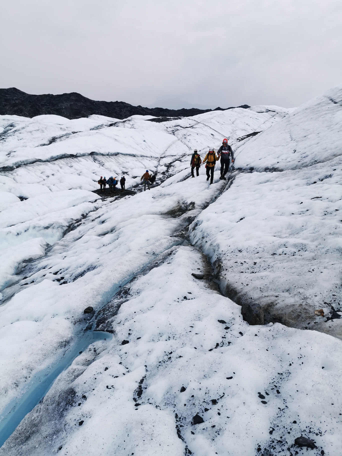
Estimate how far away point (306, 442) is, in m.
2.398
